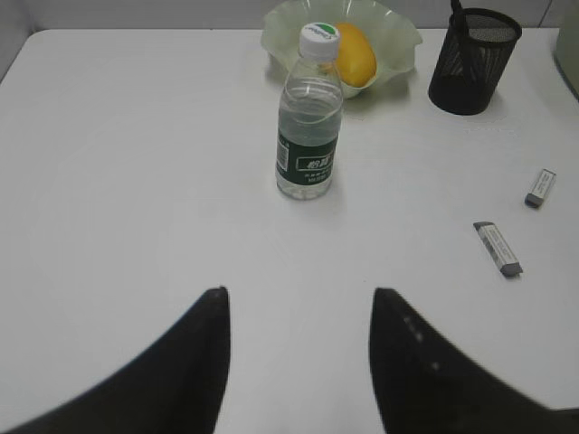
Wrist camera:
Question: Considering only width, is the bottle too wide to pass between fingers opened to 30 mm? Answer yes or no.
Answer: Yes

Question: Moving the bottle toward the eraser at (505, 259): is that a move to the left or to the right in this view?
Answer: Right

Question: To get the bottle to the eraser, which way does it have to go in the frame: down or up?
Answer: Down

